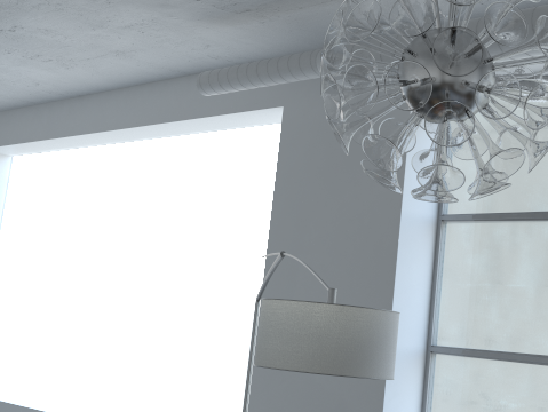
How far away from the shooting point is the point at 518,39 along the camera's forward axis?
194 cm

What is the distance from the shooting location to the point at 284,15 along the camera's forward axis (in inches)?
236

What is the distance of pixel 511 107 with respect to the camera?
194cm

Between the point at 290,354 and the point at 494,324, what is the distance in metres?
13.2

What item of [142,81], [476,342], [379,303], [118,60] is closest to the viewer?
[379,303]

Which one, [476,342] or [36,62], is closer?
[36,62]

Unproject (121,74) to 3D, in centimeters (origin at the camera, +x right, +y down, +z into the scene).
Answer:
(-118, -102, 798)

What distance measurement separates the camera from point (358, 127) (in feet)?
7.15

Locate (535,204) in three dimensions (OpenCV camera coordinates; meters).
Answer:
(4.24, -0.02, 16.20)

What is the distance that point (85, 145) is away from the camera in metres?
9.37

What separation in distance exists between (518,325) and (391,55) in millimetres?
14557

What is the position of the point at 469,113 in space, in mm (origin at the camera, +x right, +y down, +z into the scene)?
(378, -177, 1933)

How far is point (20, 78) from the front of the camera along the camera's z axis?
8.53 meters

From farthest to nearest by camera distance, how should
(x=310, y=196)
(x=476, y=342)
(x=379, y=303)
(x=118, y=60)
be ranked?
(x=476, y=342) → (x=118, y=60) → (x=310, y=196) → (x=379, y=303)

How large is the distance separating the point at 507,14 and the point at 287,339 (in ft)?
4.45

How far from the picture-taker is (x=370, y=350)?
2986 mm

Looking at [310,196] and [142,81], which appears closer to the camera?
[310,196]

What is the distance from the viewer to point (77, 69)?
797 centimetres

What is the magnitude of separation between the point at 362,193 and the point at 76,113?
3.70 metres

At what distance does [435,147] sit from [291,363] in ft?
3.26

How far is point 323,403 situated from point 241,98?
89.6 inches

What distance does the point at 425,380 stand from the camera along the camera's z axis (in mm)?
5920
